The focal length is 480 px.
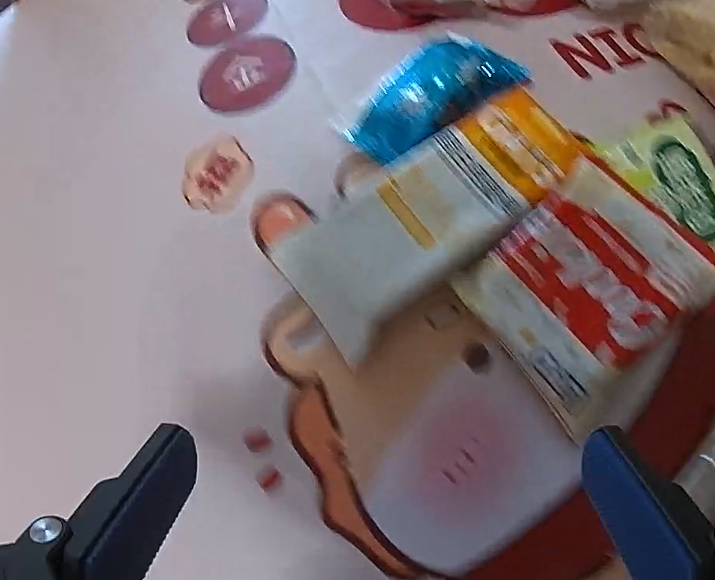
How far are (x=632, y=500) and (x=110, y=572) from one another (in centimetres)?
10.1

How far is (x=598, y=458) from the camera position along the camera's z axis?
0.096 metres

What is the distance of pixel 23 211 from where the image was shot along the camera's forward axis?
23.7 cm

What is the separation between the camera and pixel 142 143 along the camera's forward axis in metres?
0.232

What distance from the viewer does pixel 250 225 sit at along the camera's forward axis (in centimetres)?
19.7

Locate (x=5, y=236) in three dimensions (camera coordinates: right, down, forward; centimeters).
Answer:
(-21.2, -3.3, 23.3)

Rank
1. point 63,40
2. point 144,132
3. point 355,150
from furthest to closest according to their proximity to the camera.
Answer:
point 63,40 → point 144,132 → point 355,150

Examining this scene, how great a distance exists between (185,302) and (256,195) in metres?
0.054

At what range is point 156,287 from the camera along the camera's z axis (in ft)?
0.639

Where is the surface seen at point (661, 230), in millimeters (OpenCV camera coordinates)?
(99, -20, 135)

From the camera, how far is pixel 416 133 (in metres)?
0.178

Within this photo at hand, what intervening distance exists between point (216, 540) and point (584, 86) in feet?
0.808

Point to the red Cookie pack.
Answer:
[589,281]

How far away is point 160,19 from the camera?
28.2 cm

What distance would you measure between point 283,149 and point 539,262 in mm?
123

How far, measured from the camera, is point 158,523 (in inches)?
3.50

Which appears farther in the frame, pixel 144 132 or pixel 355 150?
pixel 144 132

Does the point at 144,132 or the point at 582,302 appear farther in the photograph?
the point at 144,132
